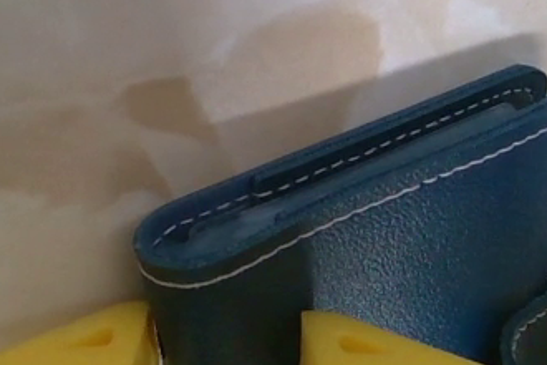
What's the approach distance from the fingertips to the leather seen at (x=441, y=249)? No need to be exact. Reply in plain English.
I'd say 1 cm.
Is the leather seen at (x=441, y=249) positioned to the left or right of the gripper in this frame? Reply in plain English.
My answer: right.
